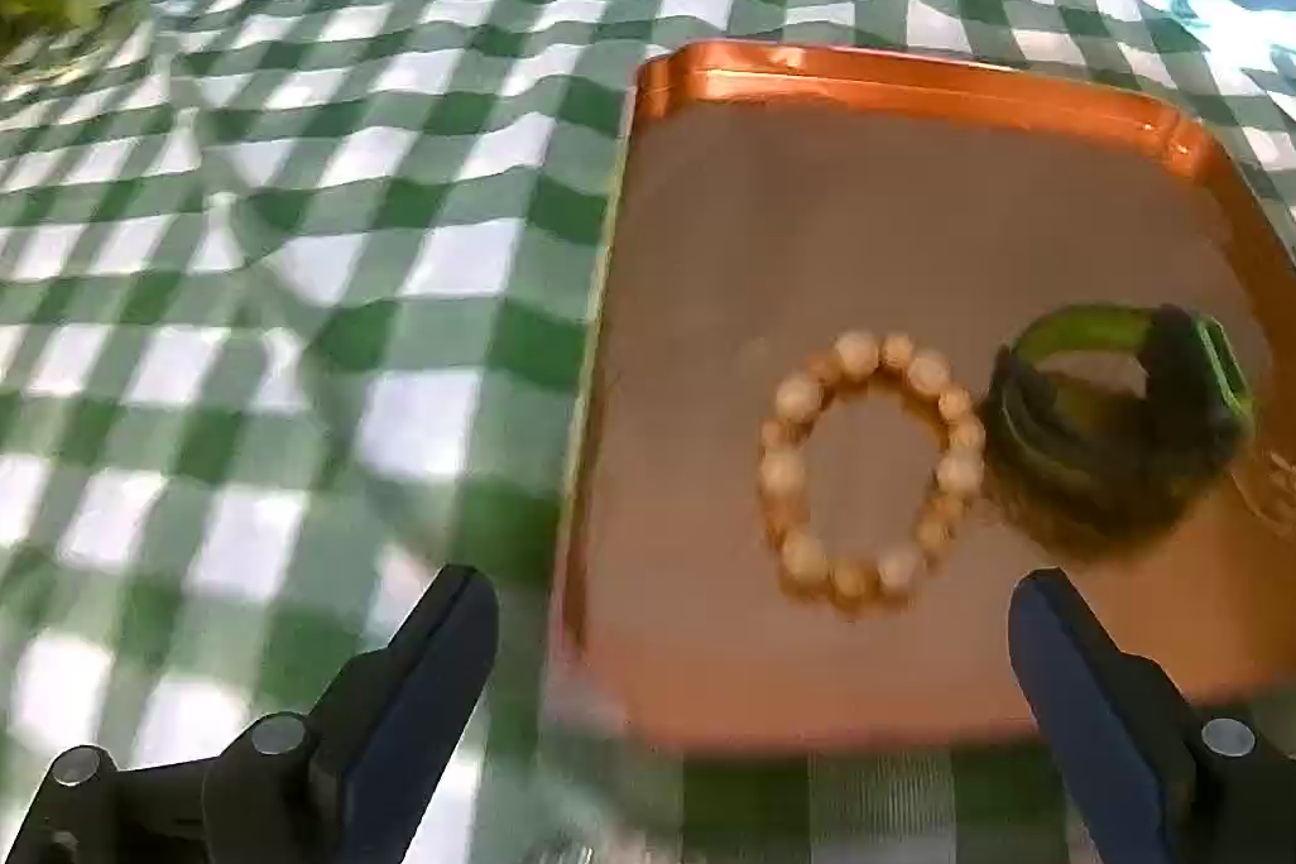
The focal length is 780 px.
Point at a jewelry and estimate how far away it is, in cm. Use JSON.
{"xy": [855, 582], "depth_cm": 17.7}
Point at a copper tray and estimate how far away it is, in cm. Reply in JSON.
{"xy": [806, 195], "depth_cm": 26.3}
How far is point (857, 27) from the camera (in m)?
0.330
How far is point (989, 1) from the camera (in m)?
0.359
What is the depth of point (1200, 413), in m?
0.178
